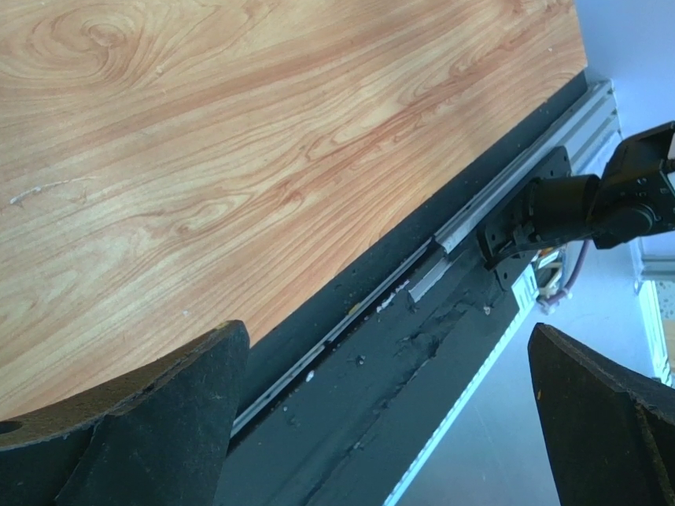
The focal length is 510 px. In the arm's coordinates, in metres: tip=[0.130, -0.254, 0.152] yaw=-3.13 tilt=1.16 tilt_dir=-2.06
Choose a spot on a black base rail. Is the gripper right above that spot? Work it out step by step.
Black base rail: pixel (436, 289)
Going straight down, the gripper lands at: (167, 319)
Error right in the image ~ 0.213 m
Error up in the image ~ 0.020 m
Image right, in the arm's axes = (cos(yaw), sin(yaw)) = (cos(-3.13), sin(-3.13)) = (-1.000, -0.012)
Image up, in the arm's axes = (-sin(yaw), cos(yaw)) = (0.012, -1.000)
Move = error right * image right + error up * image up = 0.213 * (-1.000, -0.012) + 0.020 * (0.012, -1.000) = (-0.213, -0.023) m
New position = tip + move = (0.130, -0.254) + (-0.213, -0.023) = (-0.083, -0.277) m
Length of the move = sqrt((-0.213)**2 + (-0.023)**2) = 0.214 m
Lined up (within 0.02 m)? 0.214 >= 0.02, so no
